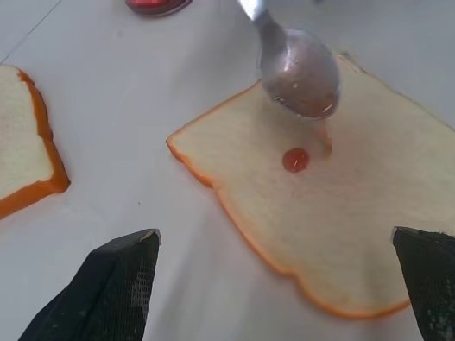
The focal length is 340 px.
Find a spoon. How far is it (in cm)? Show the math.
Position in the image: (301, 79)
Edges: (259, 65), (325, 46)
Apparent size = √((325 - 259)² + (65 - 46)²) = 69 px
Physical size ≈ 2.6 cm
Distance from the camera = focal length × physical size / apparent size = 340 × 2.6 / 69 = 12.8 cm
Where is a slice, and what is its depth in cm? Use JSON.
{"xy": [399, 168], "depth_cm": 15.7}
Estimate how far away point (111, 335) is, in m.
0.069
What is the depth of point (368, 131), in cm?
16.9
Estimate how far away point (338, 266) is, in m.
0.141
